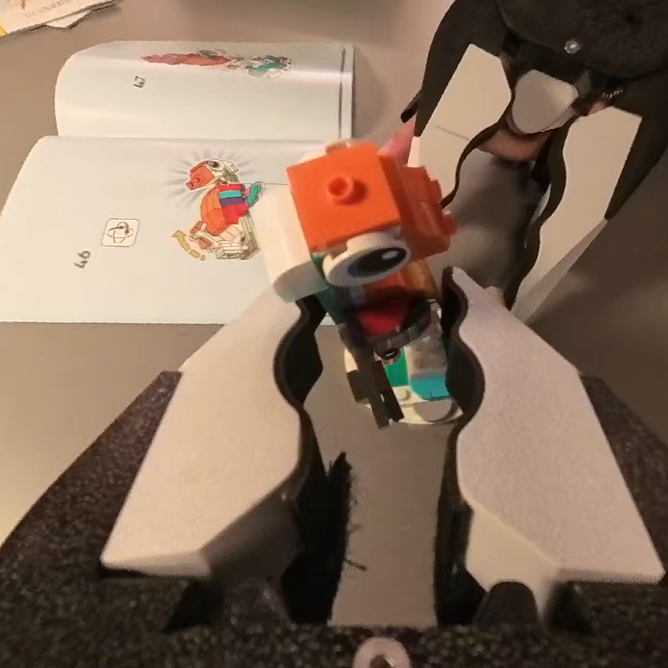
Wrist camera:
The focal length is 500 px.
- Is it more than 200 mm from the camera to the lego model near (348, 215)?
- no
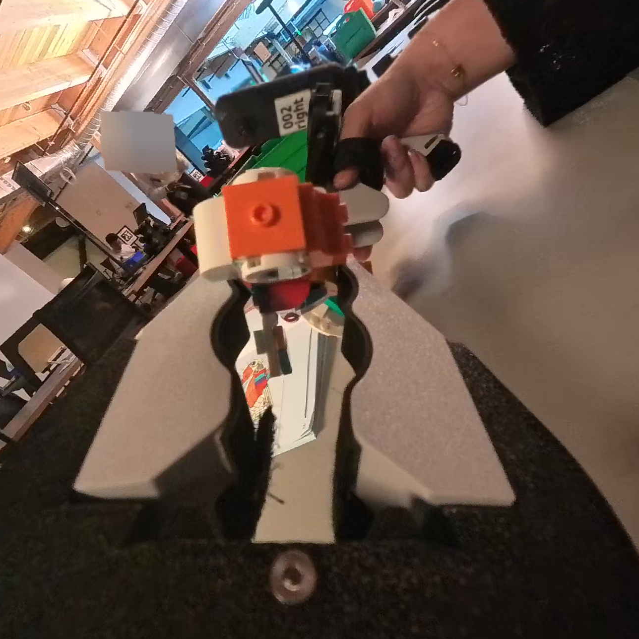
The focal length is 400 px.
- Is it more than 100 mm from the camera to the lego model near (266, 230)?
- no
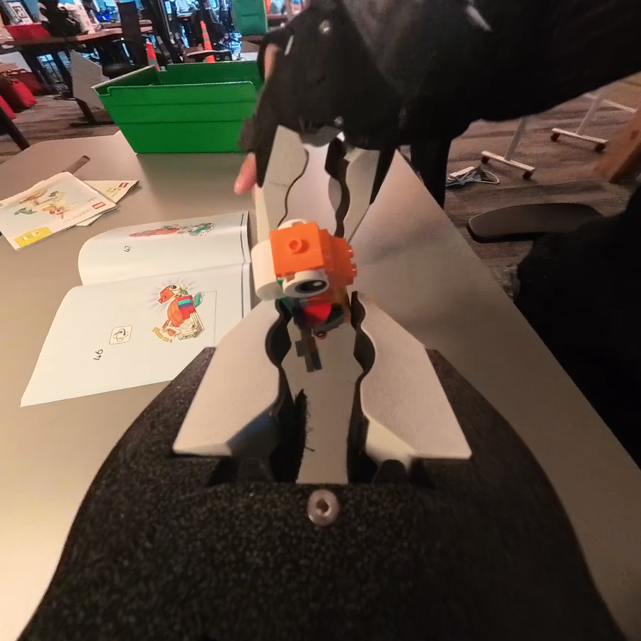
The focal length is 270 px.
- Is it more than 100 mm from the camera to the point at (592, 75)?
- yes
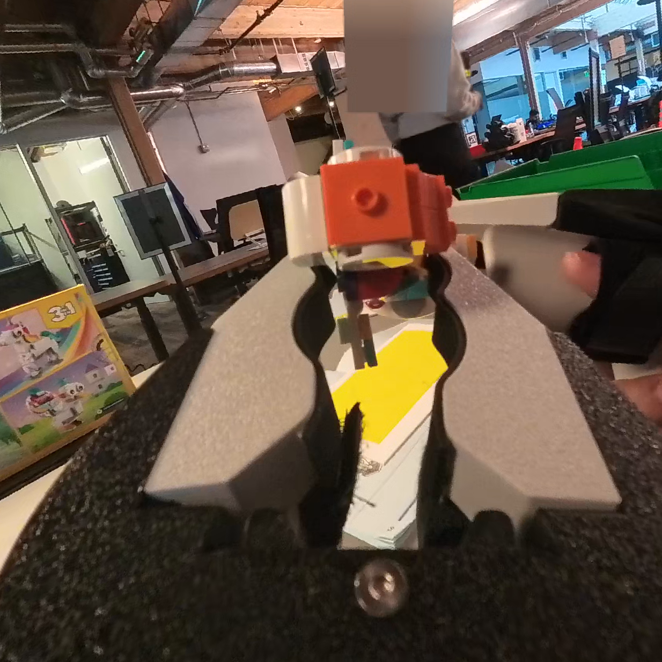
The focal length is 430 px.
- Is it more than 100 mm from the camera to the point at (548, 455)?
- no
